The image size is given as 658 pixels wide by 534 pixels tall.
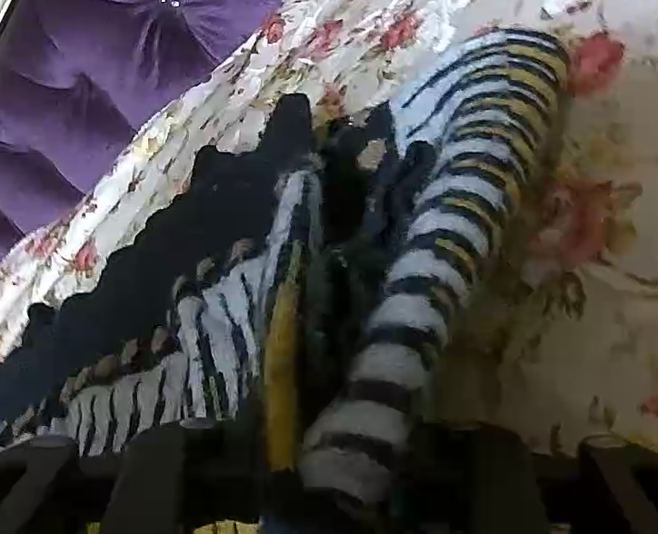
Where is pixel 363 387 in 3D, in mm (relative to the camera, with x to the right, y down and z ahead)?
(5, 18, 101)

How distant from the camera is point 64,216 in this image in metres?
0.506

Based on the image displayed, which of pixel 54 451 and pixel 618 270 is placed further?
pixel 618 270

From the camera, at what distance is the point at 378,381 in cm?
10.1

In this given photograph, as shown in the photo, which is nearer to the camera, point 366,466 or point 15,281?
point 366,466

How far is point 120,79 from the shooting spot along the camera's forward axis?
0.445 m

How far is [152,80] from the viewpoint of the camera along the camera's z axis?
1.445ft

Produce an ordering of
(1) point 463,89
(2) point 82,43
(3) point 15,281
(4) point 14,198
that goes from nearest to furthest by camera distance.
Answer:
1. (1) point 463,89
2. (2) point 82,43
3. (3) point 15,281
4. (4) point 14,198

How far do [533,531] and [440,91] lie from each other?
12.0 centimetres

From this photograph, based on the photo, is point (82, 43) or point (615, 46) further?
point (82, 43)

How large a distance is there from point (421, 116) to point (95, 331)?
5.96 inches

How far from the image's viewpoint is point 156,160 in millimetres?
392

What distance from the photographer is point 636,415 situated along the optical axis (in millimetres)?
117

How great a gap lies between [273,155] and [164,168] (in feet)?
0.570

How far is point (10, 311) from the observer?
18.30 inches

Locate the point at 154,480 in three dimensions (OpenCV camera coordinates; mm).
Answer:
(-21, 26, 79)

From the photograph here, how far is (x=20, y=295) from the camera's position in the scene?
1.544ft

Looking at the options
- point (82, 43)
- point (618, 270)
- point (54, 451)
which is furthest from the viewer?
point (82, 43)

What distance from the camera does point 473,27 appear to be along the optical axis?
222mm

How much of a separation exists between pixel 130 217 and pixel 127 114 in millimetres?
122

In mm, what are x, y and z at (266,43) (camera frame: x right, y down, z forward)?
(-34, -121, 353)

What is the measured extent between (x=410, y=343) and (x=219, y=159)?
0.178 meters
